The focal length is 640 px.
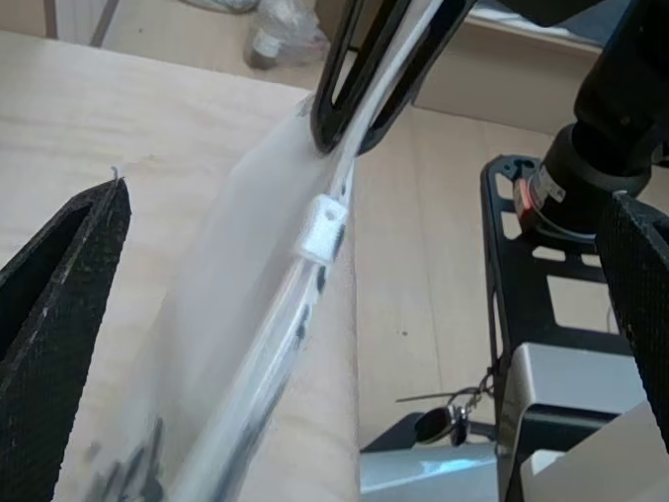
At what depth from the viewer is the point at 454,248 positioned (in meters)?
1.387

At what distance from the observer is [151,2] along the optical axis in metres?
1.628

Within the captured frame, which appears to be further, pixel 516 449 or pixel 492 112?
pixel 492 112

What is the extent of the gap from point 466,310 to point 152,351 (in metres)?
1.096

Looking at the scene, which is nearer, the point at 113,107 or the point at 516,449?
the point at 113,107

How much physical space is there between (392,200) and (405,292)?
0.241m

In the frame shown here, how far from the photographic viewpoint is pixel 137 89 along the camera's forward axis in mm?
357

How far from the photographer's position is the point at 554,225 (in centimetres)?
57.3

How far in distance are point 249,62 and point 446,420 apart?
3.924ft

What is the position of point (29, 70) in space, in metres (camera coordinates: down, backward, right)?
(-0.100, -0.345, -0.169)

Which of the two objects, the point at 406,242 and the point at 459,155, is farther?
the point at 459,155

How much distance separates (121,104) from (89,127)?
2.5 cm

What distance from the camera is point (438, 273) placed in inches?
52.59

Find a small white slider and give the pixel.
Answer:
(321,226)

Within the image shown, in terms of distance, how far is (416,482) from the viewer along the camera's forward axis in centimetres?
78.4

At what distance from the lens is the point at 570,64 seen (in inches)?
58.51

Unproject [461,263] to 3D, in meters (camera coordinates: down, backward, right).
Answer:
(0.026, -1.370, 0.270)

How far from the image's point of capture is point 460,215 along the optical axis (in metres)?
1.454
